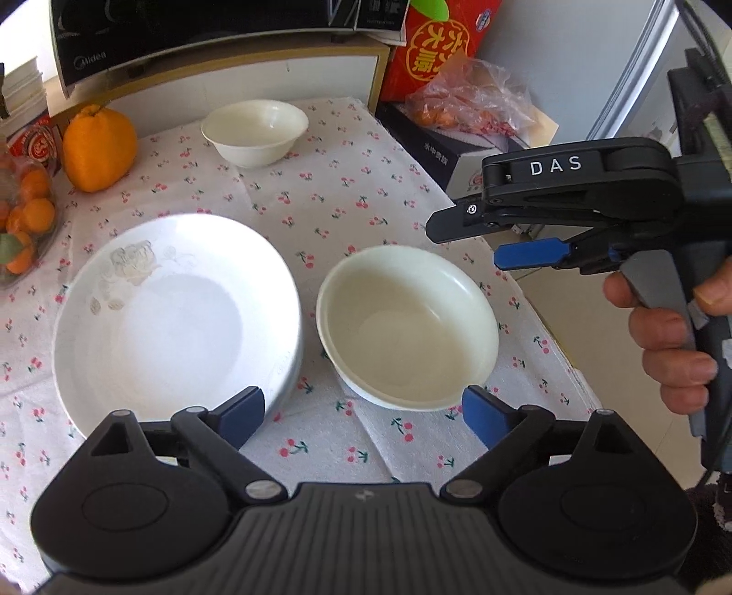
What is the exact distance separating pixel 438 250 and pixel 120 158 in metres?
0.349

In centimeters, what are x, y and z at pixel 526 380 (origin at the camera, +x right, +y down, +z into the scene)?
(13.6, 5.7, 25.6)

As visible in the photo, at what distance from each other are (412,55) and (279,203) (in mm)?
514

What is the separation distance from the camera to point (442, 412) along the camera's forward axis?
232 millimetres

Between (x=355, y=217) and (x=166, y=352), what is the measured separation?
207 millimetres

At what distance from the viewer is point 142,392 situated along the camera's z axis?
18.4cm

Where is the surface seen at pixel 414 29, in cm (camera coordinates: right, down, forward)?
(10.0, -54.4, 48.5)

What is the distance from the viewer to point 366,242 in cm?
30.3

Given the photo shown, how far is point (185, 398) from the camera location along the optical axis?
19.1cm

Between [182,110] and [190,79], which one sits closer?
[190,79]

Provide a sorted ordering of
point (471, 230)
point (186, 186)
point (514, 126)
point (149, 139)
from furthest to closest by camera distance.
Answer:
point (514, 126)
point (149, 139)
point (186, 186)
point (471, 230)

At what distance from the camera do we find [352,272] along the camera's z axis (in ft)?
0.643

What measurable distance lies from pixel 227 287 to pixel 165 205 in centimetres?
14.9

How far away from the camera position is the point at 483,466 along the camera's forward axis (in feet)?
0.220

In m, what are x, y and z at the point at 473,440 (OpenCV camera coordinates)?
(0.080, 0.093, 0.224)

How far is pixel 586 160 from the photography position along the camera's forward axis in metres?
0.091

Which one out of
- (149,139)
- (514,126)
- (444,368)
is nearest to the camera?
(444,368)

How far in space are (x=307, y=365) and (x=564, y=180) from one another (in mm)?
194

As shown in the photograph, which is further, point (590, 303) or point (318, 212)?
point (590, 303)

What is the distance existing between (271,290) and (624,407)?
2.936ft

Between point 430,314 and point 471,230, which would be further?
point 430,314

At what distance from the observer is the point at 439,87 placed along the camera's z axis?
55.8 centimetres

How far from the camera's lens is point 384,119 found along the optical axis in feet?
2.258
